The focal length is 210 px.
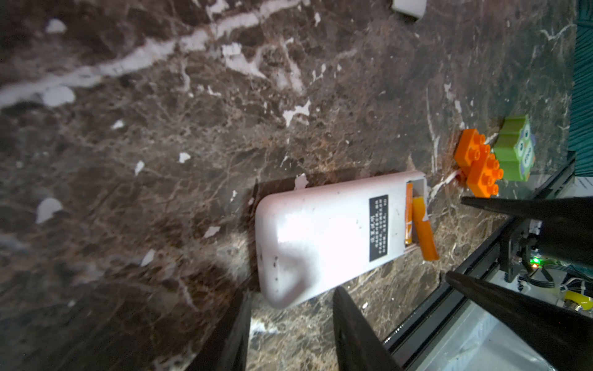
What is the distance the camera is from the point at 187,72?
0.087 meters

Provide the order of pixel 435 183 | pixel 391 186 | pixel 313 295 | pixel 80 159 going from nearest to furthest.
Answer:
pixel 80 159
pixel 313 295
pixel 391 186
pixel 435 183

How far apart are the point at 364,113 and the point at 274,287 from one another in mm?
113

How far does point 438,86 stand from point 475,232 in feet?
0.563

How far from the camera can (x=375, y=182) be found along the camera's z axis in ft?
0.411

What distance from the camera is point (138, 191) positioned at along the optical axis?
83mm

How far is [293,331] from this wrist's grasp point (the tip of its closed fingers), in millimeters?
48

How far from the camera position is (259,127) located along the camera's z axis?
4.12 inches

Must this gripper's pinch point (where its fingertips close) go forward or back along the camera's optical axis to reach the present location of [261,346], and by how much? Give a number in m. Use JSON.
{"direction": "forward", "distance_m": 0.022}

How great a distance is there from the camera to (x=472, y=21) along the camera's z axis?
0.197m

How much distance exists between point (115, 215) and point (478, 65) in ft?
1.031

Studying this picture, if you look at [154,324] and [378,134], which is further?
[378,134]

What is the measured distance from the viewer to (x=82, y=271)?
0.252 feet

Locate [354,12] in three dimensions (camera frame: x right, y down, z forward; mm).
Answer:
(40, -96, 127)

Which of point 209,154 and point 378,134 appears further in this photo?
point 378,134

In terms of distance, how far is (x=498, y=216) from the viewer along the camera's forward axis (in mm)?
271

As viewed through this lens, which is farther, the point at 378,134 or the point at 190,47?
the point at 378,134

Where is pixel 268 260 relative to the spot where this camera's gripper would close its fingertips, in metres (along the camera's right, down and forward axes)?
(-0.009, -0.016, 0.003)

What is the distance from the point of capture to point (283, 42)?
10.7 cm

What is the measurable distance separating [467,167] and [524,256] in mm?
201

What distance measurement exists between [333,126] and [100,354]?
146 millimetres

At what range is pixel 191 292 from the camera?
96mm

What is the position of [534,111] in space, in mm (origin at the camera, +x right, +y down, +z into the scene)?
(359, -93, 305)

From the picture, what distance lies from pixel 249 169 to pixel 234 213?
0.070 feet

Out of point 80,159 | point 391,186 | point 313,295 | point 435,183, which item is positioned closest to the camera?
point 80,159

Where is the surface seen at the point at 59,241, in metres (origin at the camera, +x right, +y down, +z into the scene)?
(-0.081, 0.021, 0.073)

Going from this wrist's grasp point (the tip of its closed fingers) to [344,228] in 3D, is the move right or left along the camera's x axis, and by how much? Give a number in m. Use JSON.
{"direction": "right", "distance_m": 0.031}
